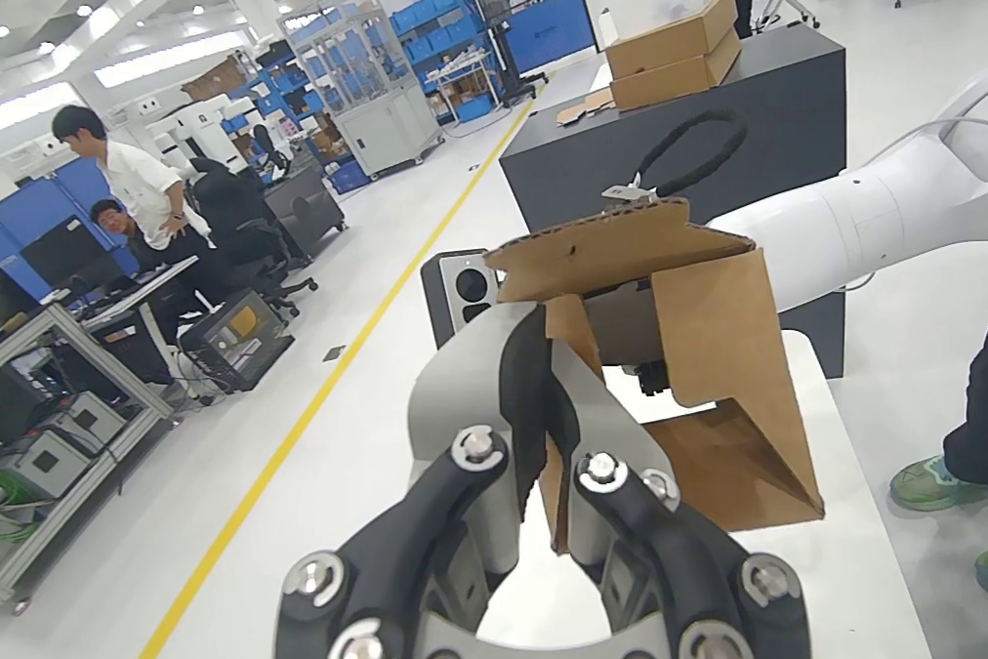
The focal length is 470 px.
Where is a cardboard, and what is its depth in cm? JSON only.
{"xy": [703, 73], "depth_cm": 89.3}
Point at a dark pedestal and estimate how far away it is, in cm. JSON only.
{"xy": [785, 84], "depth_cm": 87.1}
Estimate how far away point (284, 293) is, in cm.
346.5
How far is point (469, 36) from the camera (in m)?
5.500
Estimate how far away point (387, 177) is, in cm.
554.7
